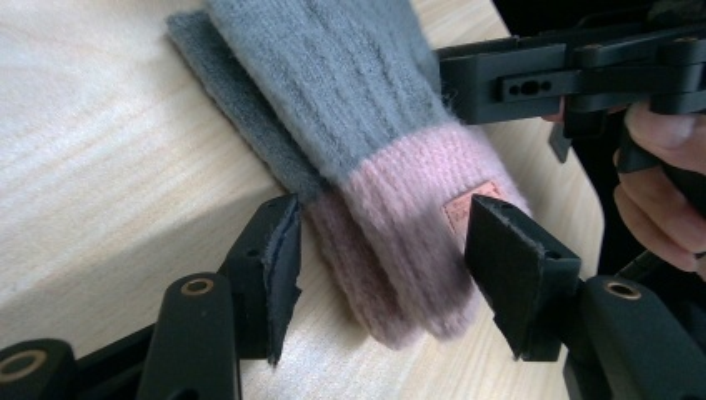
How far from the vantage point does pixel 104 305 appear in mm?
79

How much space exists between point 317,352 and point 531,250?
68 mm

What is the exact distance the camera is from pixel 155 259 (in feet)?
0.287

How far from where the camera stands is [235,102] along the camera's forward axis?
10.7cm

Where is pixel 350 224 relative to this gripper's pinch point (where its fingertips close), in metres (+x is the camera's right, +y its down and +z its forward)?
(-0.010, 0.000, 0.000)

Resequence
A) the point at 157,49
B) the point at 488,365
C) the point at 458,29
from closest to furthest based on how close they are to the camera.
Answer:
1. the point at 157,49
2. the point at 488,365
3. the point at 458,29

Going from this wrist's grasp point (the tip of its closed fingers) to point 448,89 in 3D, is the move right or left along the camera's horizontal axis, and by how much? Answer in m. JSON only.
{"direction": "right", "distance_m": 0.026}

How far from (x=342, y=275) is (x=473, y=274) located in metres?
0.039

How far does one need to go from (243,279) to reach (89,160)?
52 mm

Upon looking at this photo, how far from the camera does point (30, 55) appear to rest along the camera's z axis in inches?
3.25

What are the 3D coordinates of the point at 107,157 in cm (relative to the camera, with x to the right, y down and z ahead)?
(-5.9, -1.0, 8.7)

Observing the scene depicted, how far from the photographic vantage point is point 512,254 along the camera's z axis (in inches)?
3.08

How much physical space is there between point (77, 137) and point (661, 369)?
0.386ft

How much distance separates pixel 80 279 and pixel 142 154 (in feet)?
0.107

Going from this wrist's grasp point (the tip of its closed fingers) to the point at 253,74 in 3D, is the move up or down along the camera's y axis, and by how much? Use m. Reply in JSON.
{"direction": "up", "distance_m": 0.044}

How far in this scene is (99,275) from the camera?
0.079 metres

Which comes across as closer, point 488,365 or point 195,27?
point 195,27

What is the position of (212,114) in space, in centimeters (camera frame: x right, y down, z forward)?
(-4.2, -2.5, 10.6)

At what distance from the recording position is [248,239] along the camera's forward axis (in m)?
0.072

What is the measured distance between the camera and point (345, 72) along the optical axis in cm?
11.5

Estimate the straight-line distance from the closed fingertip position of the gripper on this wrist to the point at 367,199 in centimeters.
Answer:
1.1

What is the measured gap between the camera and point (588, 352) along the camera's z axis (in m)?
0.063

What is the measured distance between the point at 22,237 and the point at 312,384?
0.255ft

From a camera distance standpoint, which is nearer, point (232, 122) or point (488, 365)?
point (232, 122)

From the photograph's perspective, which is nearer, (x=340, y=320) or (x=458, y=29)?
(x=340, y=320)

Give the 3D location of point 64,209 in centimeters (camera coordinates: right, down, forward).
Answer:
(-6.4, 0.2, 7.9)

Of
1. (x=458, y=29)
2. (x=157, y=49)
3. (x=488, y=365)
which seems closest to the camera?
(x=157, y=49)
